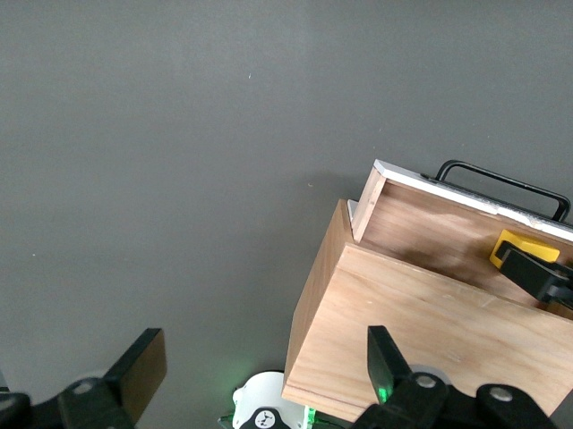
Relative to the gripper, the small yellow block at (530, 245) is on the right.
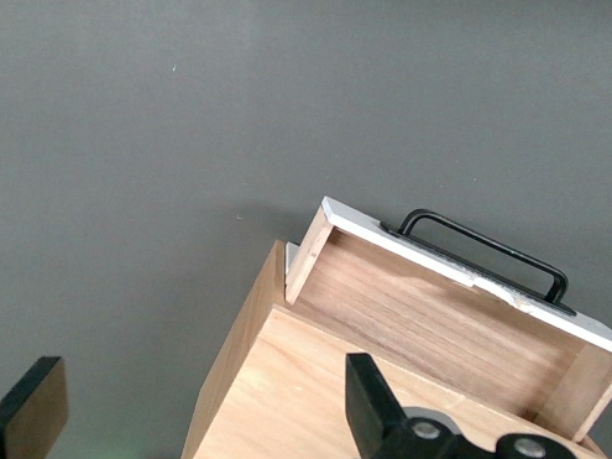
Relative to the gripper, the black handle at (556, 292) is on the right.
